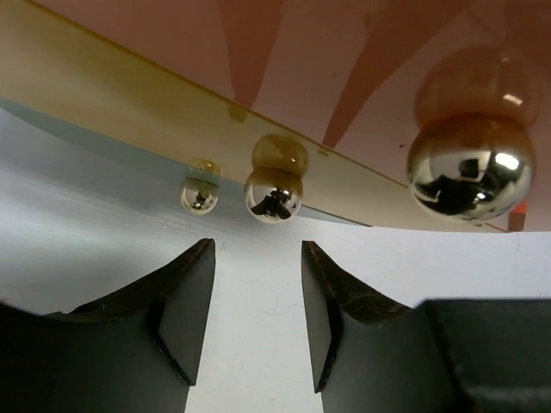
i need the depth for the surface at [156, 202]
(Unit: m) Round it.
0.24 meters

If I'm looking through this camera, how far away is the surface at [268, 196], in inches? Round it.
5 inches

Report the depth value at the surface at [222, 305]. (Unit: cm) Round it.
27 centimeters

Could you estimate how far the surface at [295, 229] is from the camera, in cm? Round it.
30 centimeters

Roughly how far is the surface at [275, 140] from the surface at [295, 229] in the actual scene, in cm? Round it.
20 centimeters

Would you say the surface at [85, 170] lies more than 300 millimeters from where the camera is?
nope

